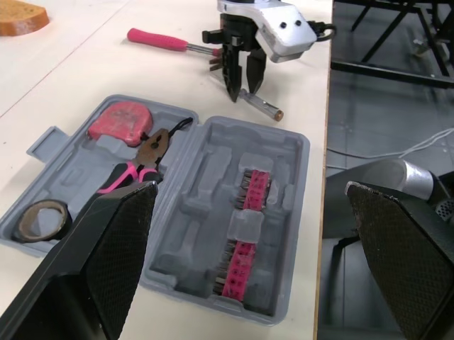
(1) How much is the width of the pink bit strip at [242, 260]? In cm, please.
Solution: 1.7 cm
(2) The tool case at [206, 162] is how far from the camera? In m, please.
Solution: 0.291 m
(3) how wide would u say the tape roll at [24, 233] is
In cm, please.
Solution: 4.5 cm
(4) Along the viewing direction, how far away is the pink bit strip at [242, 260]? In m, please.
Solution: 0.232 m
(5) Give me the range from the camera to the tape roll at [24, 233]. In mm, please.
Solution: 237 mm
